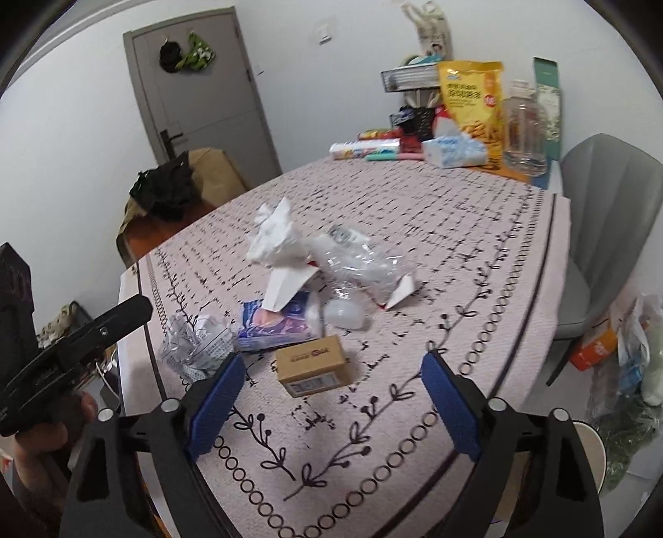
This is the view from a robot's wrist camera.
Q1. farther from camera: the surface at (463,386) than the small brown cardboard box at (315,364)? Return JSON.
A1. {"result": false}

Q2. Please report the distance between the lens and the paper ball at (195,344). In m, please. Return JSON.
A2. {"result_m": 0.168}

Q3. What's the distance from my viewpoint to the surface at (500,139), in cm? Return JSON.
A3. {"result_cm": 50.2}

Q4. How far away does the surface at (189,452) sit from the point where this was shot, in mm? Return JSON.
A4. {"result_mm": 55}

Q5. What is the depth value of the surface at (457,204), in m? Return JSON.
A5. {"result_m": 0.344}

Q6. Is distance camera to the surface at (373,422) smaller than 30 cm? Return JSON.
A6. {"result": true}

